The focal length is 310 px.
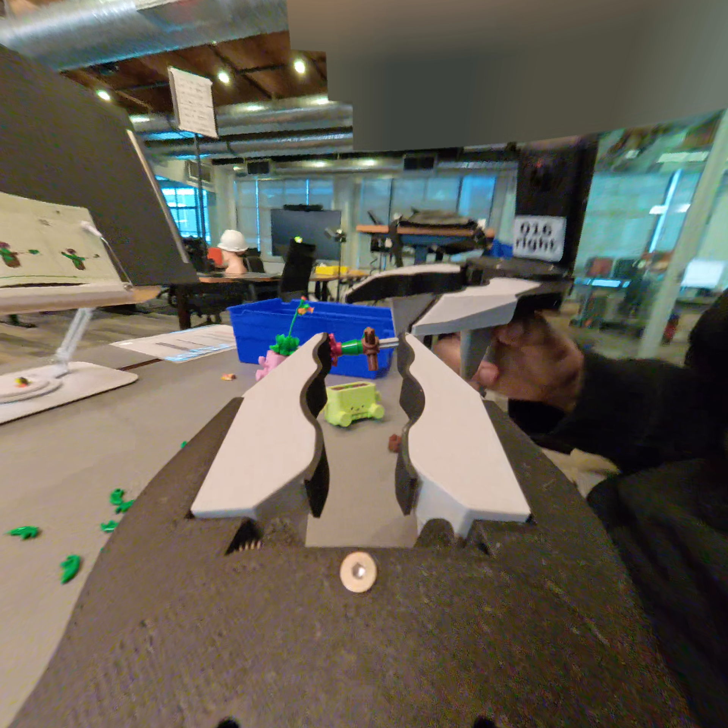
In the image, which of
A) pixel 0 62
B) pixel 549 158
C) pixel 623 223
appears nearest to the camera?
pixel 549 158

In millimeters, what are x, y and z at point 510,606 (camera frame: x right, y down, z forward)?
(22, 37, 46)

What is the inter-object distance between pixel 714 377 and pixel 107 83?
698.8cm

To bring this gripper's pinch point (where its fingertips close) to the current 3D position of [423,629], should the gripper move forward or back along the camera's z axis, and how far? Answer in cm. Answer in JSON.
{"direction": "back", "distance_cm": 10.9}

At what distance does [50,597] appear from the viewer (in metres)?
0.17

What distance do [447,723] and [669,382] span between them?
0.30 meters

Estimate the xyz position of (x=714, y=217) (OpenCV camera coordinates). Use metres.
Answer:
(4.292, -1.790, 3.740)

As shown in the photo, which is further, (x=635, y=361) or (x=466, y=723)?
(x=635, y=361)

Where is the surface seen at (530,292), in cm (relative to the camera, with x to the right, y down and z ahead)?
(9.3, -4.0, 17.1)

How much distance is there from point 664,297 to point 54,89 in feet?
15.33

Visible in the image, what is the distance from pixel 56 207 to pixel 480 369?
52.2cm

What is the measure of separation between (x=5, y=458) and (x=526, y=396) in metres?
0.47

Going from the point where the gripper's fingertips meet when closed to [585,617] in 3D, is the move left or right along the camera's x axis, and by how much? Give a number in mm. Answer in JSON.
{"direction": "right", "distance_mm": 35}

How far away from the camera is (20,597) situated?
0.17 metres

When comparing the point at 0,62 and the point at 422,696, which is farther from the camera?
the point at 0,62

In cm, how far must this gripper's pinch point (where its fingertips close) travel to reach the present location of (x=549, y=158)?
17.4

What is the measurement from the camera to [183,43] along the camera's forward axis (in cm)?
266.4

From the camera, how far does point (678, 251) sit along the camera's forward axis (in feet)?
10.25

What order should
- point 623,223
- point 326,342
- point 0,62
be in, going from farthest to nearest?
point 623,223 → point 0,62 → point 326,342

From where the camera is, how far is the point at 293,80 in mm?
4347

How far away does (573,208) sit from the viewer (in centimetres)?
20.5

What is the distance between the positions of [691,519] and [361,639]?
0.684 feet

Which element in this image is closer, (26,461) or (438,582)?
(438,582)

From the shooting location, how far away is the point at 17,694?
13.4cm

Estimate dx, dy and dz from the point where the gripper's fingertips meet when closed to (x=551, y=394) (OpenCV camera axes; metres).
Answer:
(0.155, 0.040, 0.101)

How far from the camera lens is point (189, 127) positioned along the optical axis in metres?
1.97

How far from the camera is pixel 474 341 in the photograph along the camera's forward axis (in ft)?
0.59
